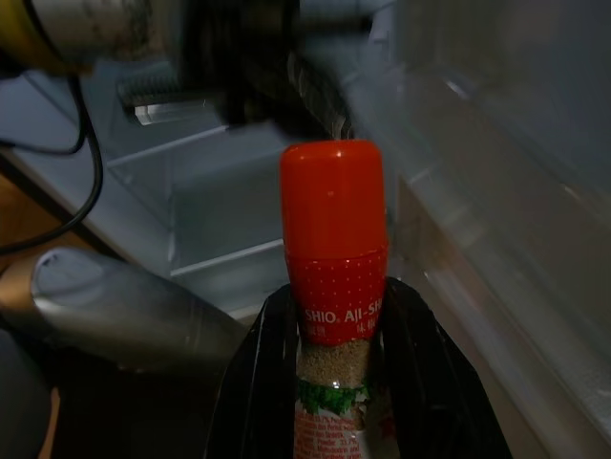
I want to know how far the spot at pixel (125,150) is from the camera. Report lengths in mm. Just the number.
549
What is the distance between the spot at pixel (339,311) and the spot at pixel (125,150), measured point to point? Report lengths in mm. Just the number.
550
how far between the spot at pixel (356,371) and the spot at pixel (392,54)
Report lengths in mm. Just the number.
284
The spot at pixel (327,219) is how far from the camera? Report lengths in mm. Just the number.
79
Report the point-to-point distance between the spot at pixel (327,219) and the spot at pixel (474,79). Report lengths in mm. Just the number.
277
